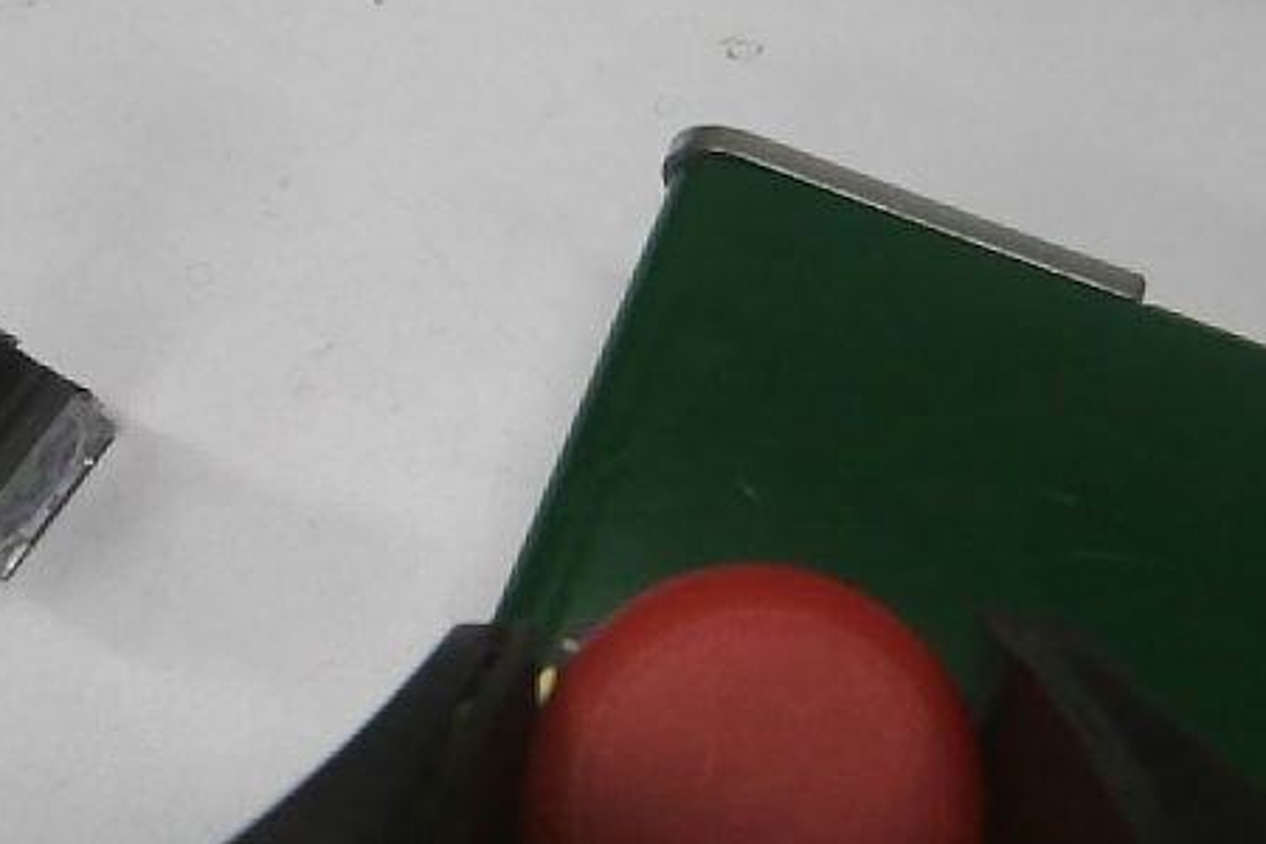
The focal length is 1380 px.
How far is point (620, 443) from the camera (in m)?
0.209
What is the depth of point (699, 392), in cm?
21.2
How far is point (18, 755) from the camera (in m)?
0.244
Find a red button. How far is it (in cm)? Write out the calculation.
Location: (758, 800)
Endpoints: (527, 815), (980, 815)
Apparent size = 980 − 527 = 453 px
Actual size ≈ 3.5 cm
Distance = focal length × actual size ÷ apparent size = 1380 × 3.5 ÷ 453 = 10.7 cm
